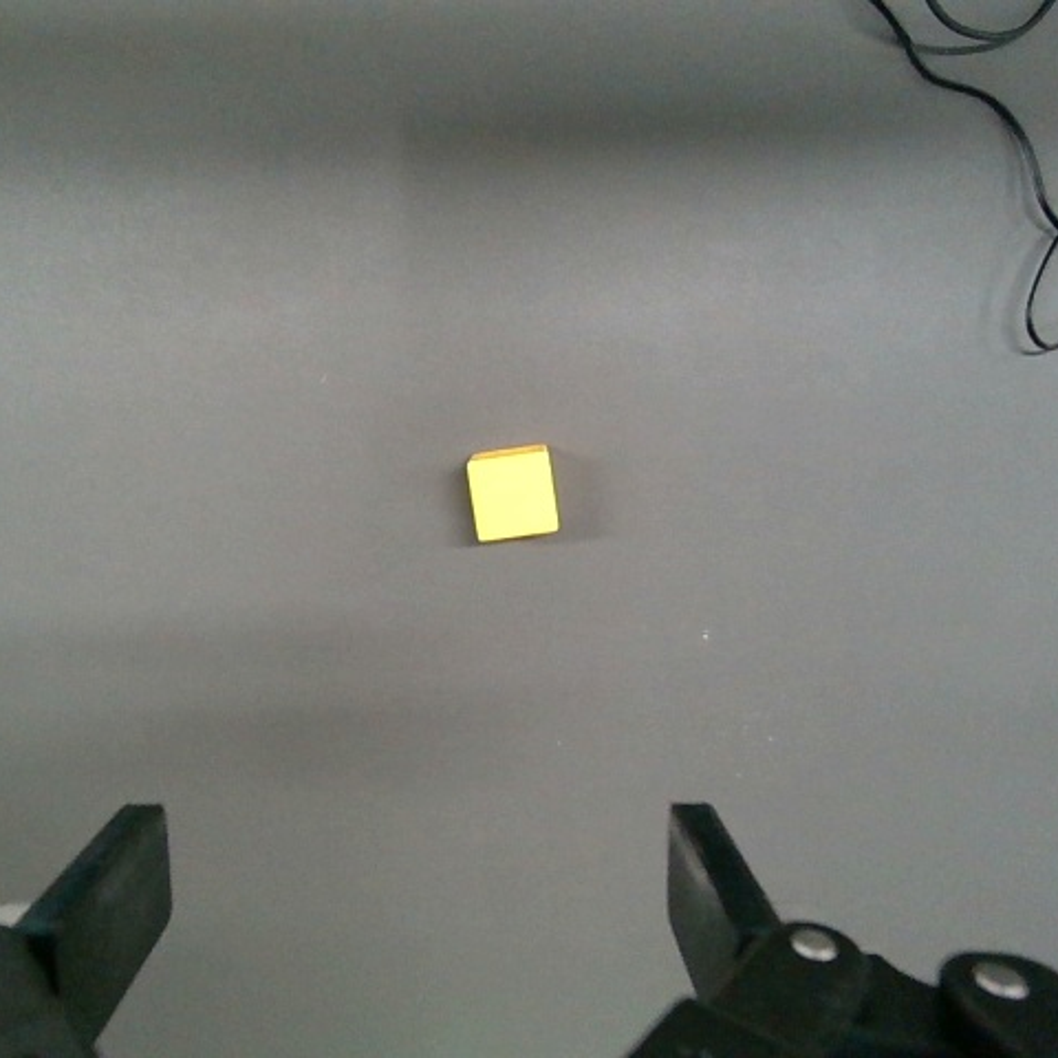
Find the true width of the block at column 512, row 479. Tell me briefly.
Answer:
The true width of the block at column 512, row 479 is 5.0 cm.
